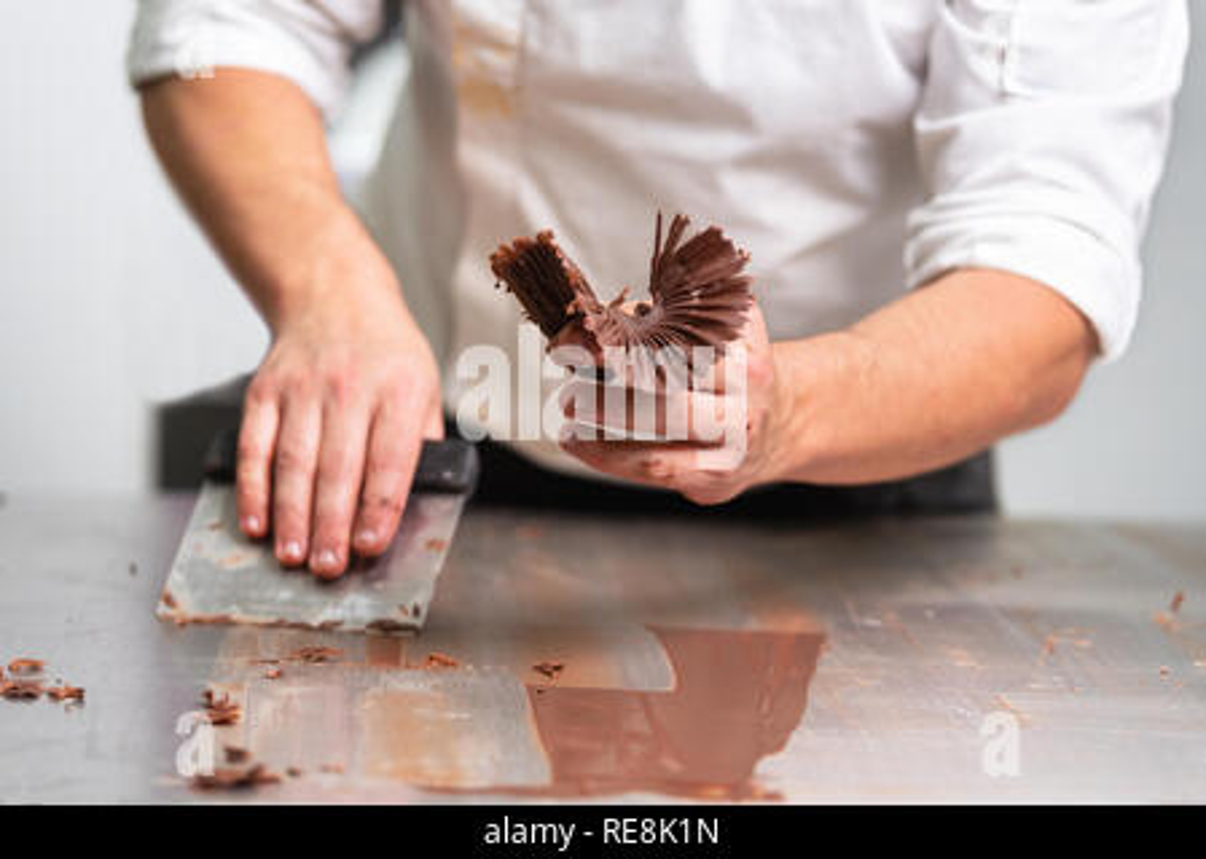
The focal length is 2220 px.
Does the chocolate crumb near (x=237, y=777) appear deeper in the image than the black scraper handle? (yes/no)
No

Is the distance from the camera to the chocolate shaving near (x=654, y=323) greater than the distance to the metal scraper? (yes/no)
No

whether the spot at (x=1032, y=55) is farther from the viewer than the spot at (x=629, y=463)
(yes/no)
Yes

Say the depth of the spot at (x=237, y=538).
1.211m

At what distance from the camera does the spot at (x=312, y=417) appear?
1.220m

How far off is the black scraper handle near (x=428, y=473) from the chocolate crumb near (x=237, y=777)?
0.312m

